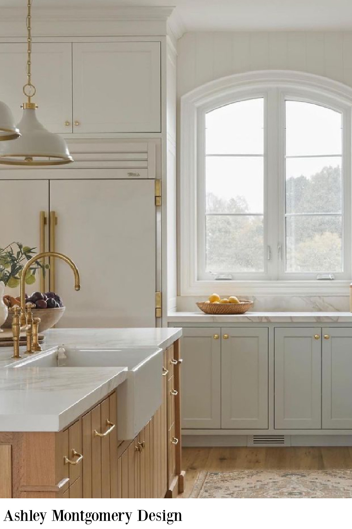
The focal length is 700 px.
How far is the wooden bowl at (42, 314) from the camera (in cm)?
293.4
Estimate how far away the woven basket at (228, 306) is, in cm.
454.7
